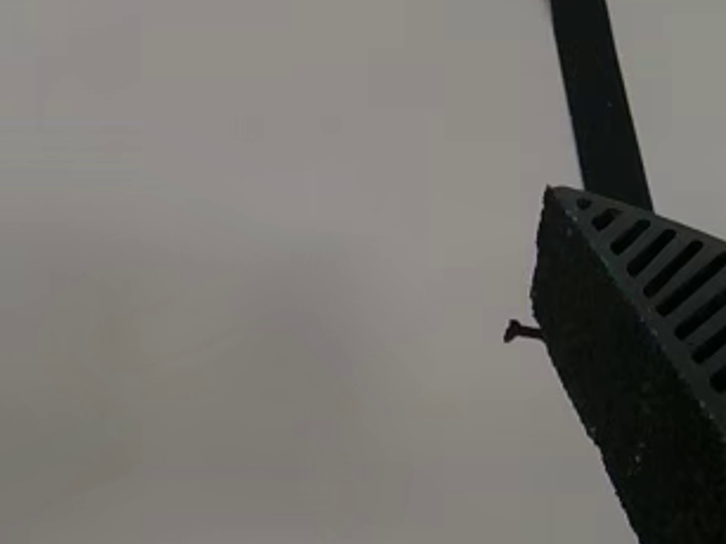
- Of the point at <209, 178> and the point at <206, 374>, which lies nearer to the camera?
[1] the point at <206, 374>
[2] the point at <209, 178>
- [1]
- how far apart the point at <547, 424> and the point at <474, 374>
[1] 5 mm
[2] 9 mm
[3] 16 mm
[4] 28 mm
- [4]
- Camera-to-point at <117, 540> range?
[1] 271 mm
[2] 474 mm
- [1]
